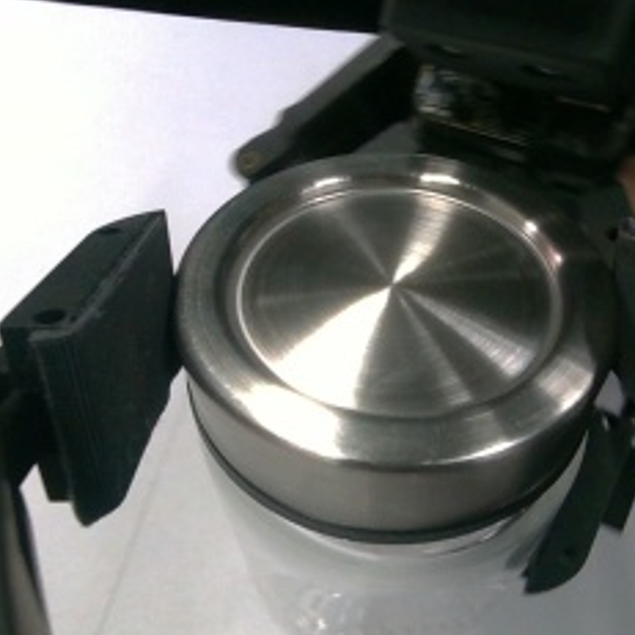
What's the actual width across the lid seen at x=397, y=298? 66 millimetres
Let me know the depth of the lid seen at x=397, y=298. Around 107 millimetres.
